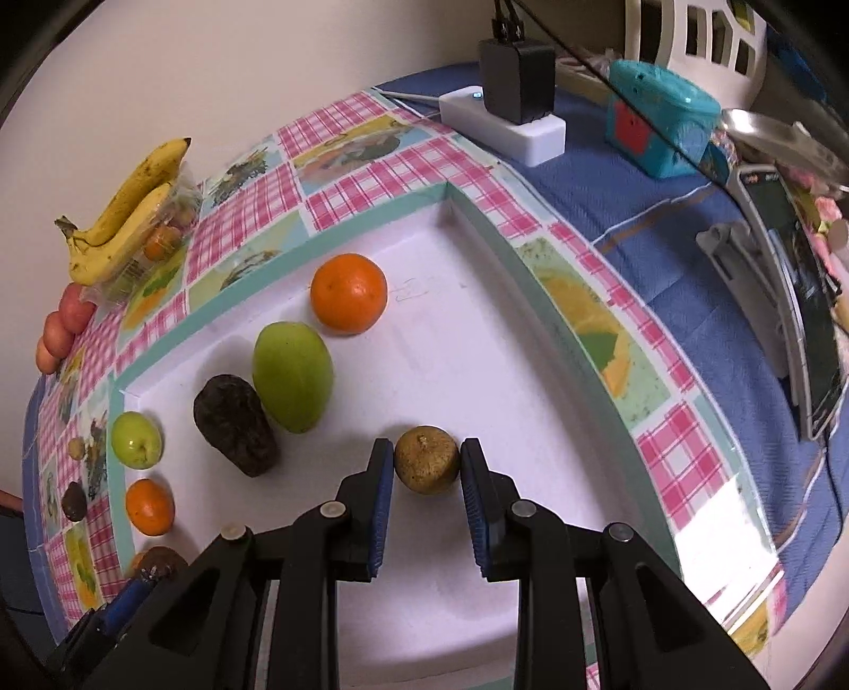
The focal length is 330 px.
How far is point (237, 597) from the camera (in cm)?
4.6
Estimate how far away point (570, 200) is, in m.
0.18
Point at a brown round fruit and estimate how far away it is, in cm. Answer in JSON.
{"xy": [427, 459], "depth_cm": 11.0}
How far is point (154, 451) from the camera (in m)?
0.15
